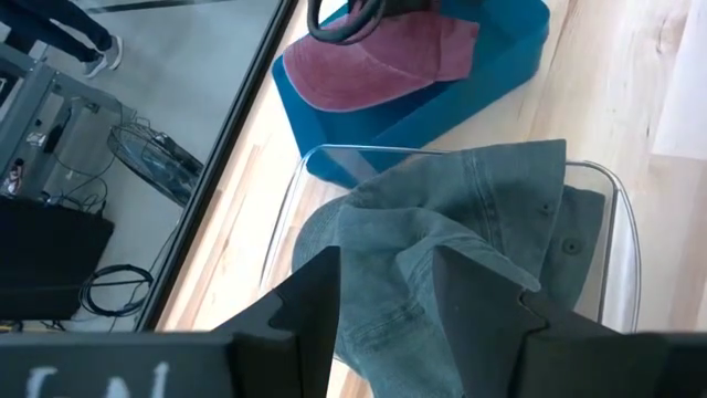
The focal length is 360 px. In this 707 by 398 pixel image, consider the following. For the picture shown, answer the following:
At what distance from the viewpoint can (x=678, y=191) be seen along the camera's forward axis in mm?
266

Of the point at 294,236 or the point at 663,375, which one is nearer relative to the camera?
the point at 663,375

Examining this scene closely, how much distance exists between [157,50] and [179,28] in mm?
240

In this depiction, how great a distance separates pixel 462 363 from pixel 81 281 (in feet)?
8.550

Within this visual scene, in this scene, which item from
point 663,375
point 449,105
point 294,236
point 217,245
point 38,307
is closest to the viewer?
point 663,375

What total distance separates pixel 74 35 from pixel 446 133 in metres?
3.530

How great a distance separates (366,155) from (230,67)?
6.951ft

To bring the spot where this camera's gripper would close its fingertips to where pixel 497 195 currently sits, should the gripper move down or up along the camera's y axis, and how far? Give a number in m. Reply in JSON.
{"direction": "up", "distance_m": 0.023}

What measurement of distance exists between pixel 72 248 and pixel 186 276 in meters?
2.056

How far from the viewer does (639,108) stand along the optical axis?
294 millimetres

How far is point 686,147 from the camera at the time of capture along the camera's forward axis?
0.892 feet

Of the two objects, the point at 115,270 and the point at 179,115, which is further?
the point at 179,115

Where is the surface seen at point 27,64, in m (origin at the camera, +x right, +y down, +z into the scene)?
(-1.959, -0.820, 2.108)

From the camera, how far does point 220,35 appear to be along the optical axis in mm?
2309

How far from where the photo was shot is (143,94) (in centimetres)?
253.9

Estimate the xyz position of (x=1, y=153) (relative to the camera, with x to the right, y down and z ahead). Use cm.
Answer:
(-200.0, -27.9, 199.9)

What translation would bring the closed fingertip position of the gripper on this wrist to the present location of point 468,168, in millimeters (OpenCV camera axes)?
(56, -39, 100)

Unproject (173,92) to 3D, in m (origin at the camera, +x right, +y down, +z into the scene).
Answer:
(-1.215, -0.734, 2.364)

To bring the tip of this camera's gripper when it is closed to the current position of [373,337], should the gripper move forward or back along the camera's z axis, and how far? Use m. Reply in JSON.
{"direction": "forward", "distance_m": 0.088}

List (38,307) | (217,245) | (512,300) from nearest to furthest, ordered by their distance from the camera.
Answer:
(512,300), (217,245), (38,307)

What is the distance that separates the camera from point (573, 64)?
0.330m

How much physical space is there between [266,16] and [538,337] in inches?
95.14

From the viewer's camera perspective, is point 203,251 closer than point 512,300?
No

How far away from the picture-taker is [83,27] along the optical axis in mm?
2636

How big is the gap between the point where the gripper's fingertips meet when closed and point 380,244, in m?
0.101

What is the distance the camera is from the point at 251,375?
4.0 centimetres

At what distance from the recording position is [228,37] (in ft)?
7.420
